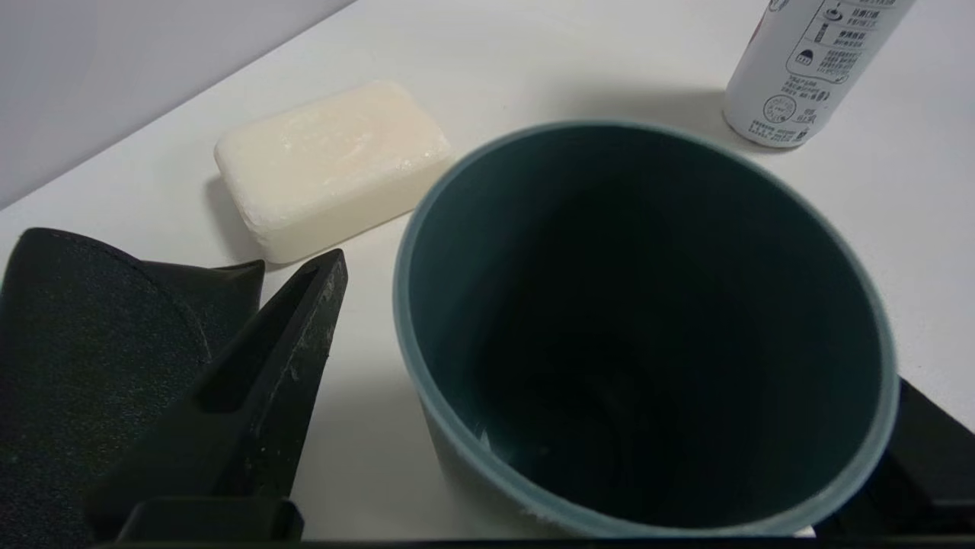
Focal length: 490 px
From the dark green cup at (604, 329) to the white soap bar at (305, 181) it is 13.1 centimetres.
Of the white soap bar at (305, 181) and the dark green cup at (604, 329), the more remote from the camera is the white soap bar.
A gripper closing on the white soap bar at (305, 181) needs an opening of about 8.8 centimetres.
